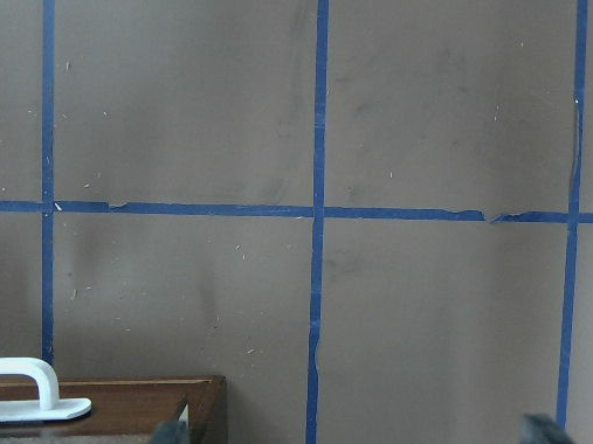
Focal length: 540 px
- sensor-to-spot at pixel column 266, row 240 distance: 497 mm
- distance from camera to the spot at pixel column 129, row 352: 500 mm
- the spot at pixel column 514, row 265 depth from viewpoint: 501 mm
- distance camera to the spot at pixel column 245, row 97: 492 mm
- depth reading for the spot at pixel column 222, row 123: 493 mm
